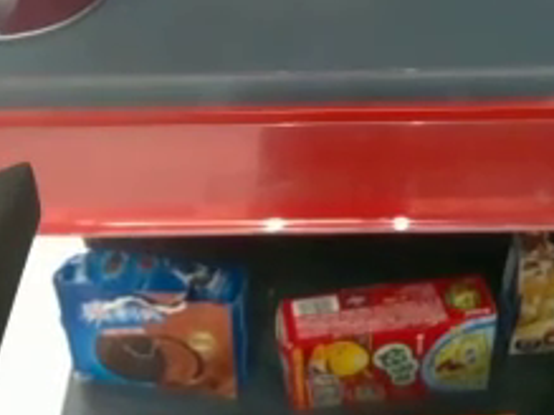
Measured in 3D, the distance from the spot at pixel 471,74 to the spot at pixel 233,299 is 33.5 centimeters.
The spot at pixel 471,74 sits 24.2 centimeters from the camera.
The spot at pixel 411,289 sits 55.0 centimeters from the camera.
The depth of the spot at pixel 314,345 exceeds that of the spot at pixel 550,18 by 27.4 centimeters.
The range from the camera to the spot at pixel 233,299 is 55.0 centimeters.
